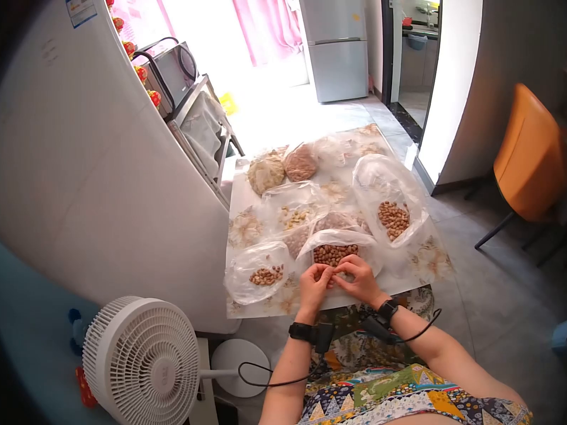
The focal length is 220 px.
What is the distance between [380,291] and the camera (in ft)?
1.44

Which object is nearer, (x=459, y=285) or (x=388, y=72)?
(x=459, y=285)

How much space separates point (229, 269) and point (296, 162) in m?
0.40

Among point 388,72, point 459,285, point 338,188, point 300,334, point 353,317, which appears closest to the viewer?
point 300,334

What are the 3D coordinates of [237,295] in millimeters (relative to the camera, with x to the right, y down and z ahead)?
(-120, 206, 511)

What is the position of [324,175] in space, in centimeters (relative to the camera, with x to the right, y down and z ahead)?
(13.4, -12.1, 69.6)

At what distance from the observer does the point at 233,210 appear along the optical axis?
710mm

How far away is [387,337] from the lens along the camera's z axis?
1.268 feet

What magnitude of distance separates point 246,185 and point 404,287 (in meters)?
0.59

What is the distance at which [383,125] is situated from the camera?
5.016 feet

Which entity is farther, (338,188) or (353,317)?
(338,188)

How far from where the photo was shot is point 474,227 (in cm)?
96.4

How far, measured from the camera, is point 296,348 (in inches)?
15.09

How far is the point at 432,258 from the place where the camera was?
467 millimetres

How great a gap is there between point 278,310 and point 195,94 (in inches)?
38.56

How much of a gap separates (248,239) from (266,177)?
0.656ft

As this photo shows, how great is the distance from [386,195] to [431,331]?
0.41 meters

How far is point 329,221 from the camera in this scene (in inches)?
22.06

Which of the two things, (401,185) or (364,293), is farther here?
(401,185)

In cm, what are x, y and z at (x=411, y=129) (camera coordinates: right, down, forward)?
(104.3, -69.9, 148.7)

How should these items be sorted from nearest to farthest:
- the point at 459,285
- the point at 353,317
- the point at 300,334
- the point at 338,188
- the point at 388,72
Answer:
the point at 300,334, the point at 353,317, the point at 338,188, the point at 459,285, the point at 388,72

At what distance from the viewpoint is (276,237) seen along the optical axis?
0.58 metres

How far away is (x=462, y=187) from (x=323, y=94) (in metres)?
1.43
